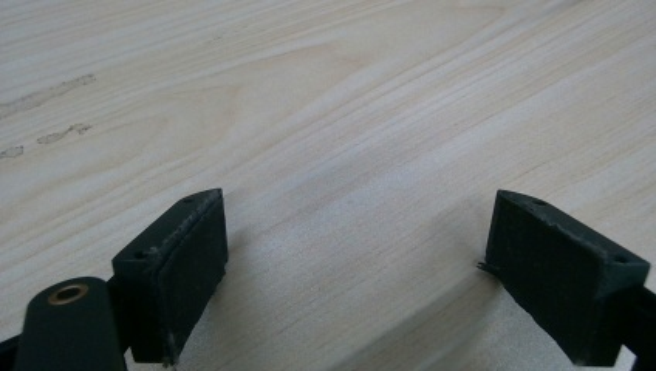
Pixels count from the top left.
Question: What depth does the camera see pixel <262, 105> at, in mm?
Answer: Approximately 135 mm.

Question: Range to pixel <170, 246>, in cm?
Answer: Looks like 6.4 cm.

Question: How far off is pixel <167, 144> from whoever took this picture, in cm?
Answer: Pixel <167, 144> sits about 12.7 cm away.

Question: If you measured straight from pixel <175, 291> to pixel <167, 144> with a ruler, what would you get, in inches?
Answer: Looks like 3.1 in.

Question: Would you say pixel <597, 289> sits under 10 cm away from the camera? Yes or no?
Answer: Yes

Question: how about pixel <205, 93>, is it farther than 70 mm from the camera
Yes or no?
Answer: Yes

